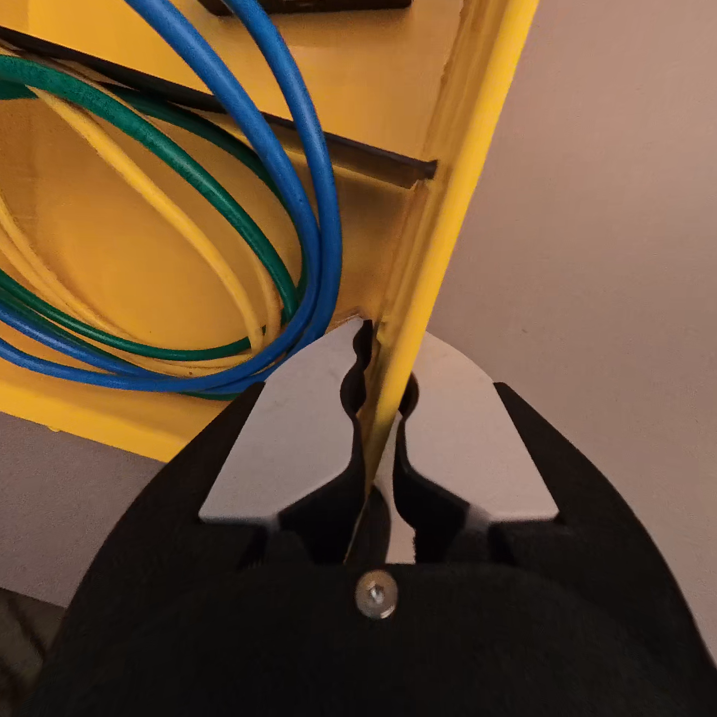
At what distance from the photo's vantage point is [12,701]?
33.8cm

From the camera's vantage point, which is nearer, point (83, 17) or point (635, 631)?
point (635, 631)

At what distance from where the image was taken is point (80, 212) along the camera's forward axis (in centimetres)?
19.1

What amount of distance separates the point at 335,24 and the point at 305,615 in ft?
0.64

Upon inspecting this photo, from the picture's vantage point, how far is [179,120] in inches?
4.83

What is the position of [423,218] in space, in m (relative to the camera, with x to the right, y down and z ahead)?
(0.020, -0.042, 0.104)

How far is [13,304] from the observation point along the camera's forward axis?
16.6cm

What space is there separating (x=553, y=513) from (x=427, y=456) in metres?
0.03

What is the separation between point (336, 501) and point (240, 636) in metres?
0.03

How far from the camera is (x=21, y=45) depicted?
11.2 centimetres

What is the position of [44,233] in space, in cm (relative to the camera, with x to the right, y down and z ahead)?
(-16.1, -6.6, 19.7)

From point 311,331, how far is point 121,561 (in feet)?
0.28

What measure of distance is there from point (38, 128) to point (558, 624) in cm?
26.4

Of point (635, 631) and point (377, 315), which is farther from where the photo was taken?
point (377, 315)

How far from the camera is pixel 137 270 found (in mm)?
197

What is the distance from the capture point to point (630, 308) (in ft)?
0.54

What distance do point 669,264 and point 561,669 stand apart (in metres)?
0.18

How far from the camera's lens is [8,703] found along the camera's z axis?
0.34 meters

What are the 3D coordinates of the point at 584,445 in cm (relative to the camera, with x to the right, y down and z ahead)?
(12.7, 4.8, 19.4)

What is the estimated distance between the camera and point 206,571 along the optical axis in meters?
0.06
